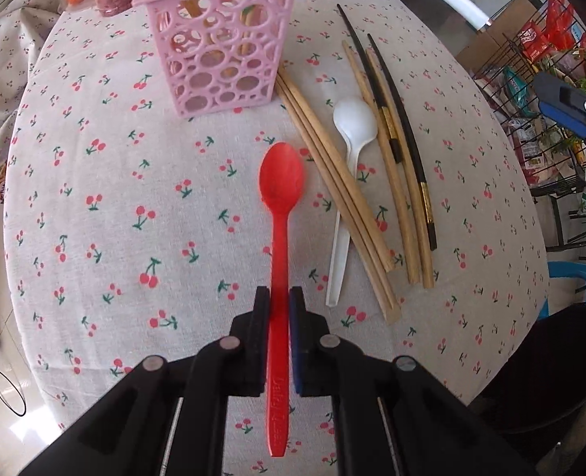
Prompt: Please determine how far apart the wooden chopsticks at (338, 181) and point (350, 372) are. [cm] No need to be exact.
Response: 12 cm

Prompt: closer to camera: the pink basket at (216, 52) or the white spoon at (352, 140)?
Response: the pink basket

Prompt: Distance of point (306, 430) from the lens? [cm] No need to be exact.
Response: 13 cm

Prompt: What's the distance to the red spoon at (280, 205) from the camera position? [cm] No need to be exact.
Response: 14 cm

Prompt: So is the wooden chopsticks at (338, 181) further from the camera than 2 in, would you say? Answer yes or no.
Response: yes

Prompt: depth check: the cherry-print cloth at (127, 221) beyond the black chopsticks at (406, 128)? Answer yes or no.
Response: no

